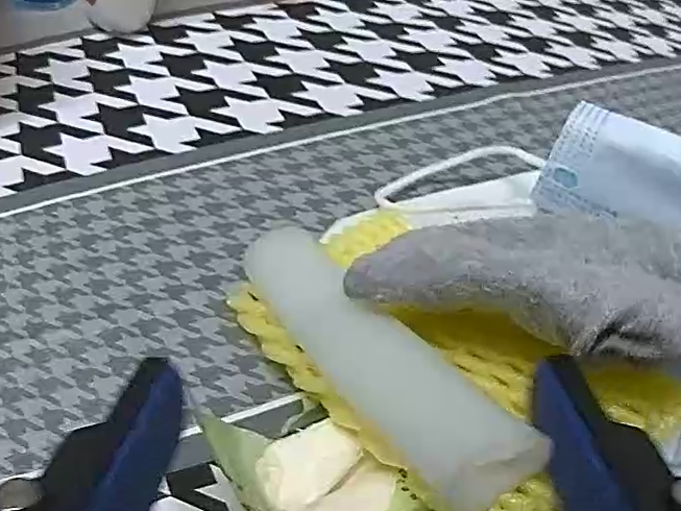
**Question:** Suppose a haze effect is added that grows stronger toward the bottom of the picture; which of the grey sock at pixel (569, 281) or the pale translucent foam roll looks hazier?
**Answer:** the pale translucent foam roll

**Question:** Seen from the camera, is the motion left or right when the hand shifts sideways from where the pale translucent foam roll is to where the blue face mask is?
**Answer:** right

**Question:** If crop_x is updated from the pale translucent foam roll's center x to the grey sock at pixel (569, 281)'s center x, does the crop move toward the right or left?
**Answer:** right

